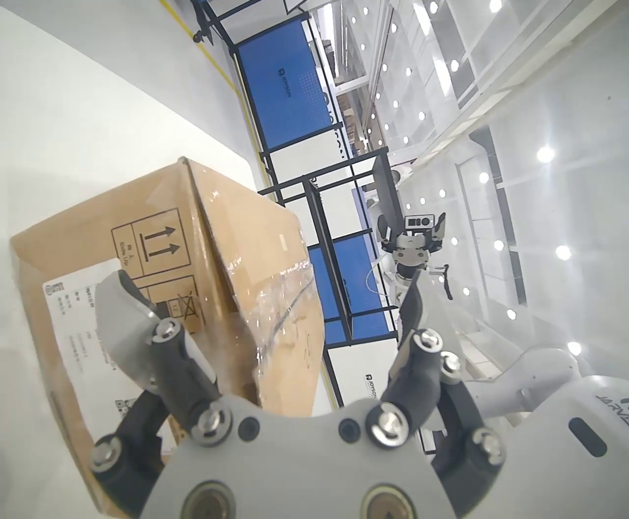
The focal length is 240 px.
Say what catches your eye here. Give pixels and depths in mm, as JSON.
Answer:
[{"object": "box", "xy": [197, 236], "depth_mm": 122}]

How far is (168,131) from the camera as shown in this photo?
1.227 feet

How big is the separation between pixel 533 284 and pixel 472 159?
2577 mm

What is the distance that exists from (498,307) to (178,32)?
21.435 ft

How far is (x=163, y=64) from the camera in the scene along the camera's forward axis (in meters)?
1.515

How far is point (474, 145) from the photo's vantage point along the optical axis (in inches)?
170.58

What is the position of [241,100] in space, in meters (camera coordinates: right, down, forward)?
(-0.789, -2.178, 3.067)

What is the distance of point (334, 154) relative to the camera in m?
3.073

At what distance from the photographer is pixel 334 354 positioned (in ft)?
11.282

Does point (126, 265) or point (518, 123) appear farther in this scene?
point (518, 123)

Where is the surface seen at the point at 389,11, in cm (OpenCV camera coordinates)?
(154.3, -438.1, 372.9)

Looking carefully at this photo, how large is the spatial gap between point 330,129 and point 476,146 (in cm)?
326.7

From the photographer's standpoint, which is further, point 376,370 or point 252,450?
point 376,370

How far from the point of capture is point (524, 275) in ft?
13.238

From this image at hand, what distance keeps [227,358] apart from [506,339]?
20.932ft

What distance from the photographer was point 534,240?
3.713 metres

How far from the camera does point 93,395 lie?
0.144 m

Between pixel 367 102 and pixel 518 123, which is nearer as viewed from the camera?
pixel 518 123
